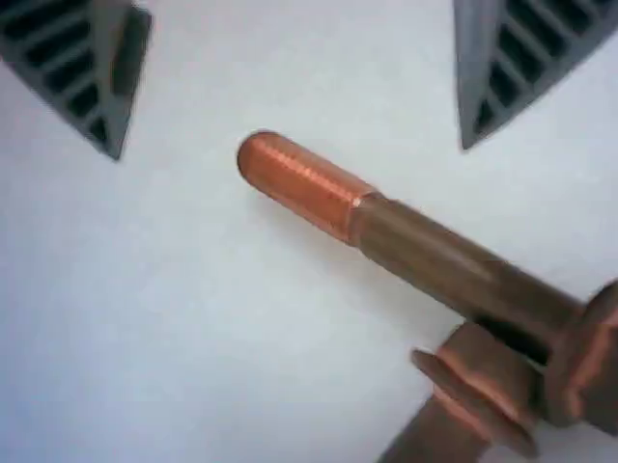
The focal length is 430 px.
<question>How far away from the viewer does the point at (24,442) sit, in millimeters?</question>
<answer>225 mm.</answer>
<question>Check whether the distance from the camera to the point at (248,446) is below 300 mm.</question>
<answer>Yes.</answer>
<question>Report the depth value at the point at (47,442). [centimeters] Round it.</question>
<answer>22 cm.</answer>
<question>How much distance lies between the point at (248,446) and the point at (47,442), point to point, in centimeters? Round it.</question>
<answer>11 cm.</answer>
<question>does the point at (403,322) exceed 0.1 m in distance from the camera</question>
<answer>Yes.</answer>
